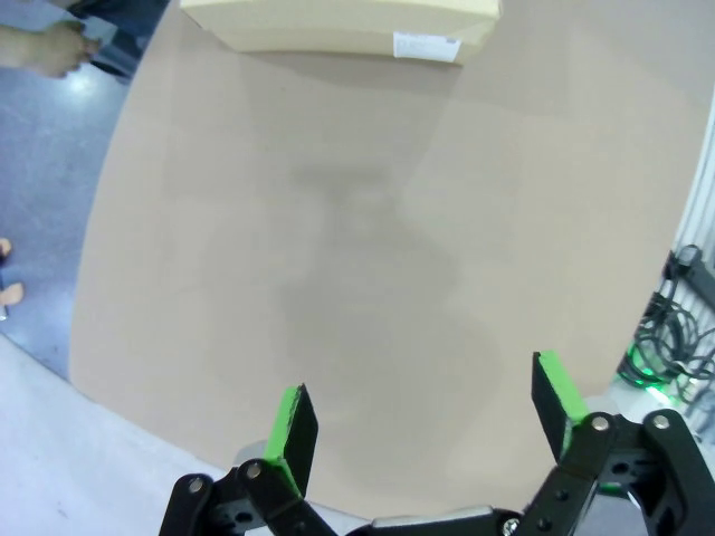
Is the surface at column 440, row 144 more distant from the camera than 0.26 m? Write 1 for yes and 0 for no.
1
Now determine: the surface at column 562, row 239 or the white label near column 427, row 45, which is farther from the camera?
The surface at column 562, row 239.
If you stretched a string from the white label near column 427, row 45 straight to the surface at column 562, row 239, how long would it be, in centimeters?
22.2 cm.
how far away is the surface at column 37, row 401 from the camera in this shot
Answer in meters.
1.451 m.
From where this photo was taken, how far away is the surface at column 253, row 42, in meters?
0.302 m.
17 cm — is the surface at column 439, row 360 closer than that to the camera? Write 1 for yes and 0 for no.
0
